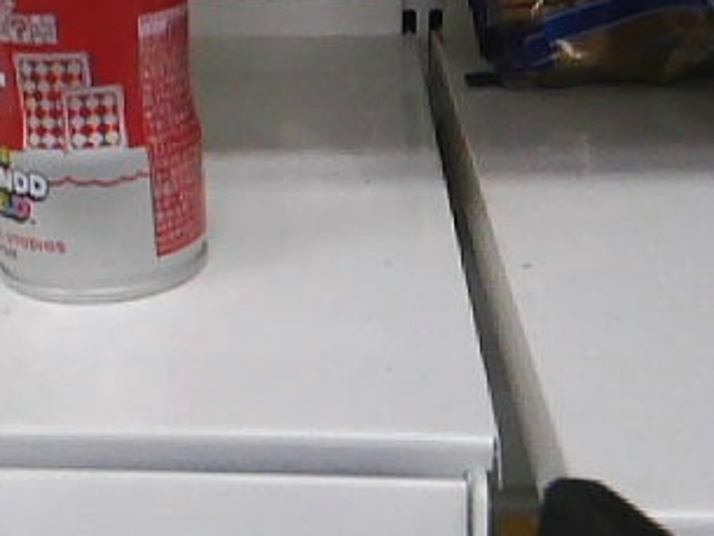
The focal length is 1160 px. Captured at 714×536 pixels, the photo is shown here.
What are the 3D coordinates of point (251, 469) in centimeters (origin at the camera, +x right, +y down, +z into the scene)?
(-1.9, 3.7, 21.1)

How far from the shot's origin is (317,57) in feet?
1.613

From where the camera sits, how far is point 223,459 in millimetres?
211

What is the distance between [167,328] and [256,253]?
4.7 cm

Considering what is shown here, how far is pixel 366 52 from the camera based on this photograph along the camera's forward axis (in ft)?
1.624

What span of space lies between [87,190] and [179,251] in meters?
0.029

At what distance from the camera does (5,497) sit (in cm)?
20.5

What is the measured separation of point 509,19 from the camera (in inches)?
16.55

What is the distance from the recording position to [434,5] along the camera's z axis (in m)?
0.529

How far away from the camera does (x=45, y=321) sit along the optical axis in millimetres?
256

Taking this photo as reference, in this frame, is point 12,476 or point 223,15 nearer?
point 12,476

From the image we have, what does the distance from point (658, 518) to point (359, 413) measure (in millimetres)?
56

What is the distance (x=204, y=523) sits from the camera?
0.676ft

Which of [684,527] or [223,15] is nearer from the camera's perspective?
[684,527]

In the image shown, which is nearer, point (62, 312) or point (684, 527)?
point (684, 527)

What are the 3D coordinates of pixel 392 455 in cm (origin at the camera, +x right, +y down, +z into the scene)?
(0.6, 3.4, 21.1)

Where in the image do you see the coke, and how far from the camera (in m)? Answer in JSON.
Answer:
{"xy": [73, 17], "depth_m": 0.237}

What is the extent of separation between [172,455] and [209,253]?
0.092 meters
